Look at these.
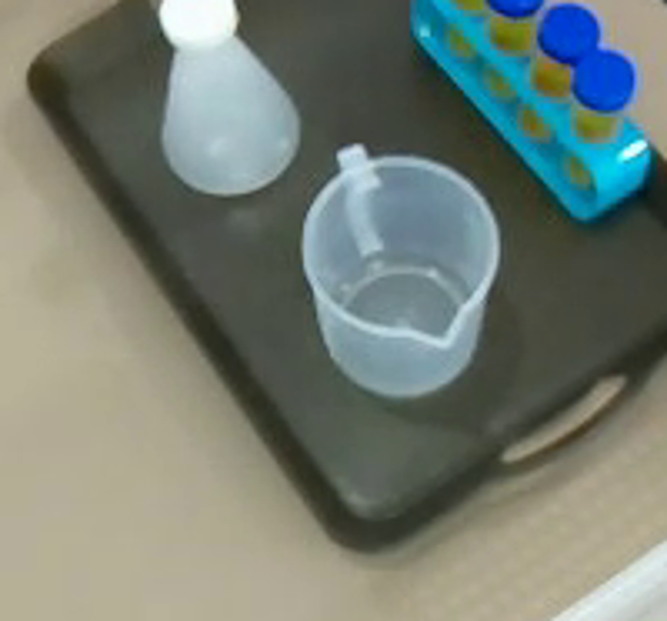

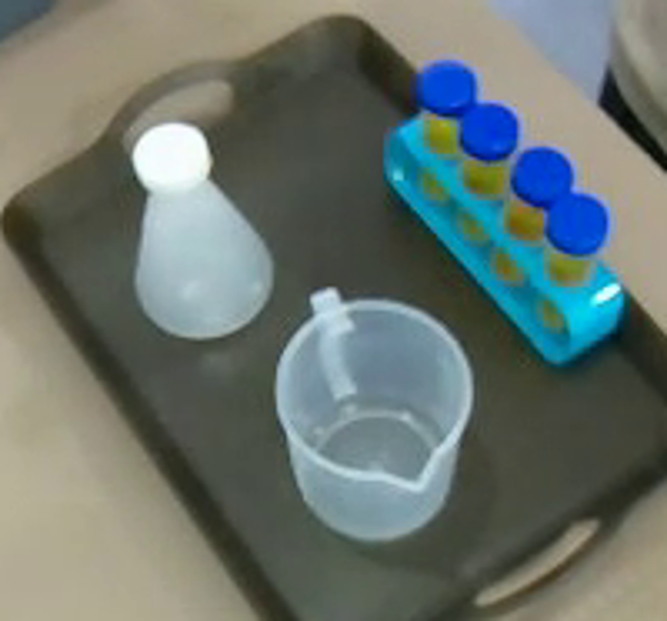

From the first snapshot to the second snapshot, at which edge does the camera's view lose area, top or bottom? Bottom.
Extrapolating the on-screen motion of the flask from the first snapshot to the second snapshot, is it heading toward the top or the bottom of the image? The bottom.
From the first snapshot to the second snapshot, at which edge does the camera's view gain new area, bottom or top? Top.
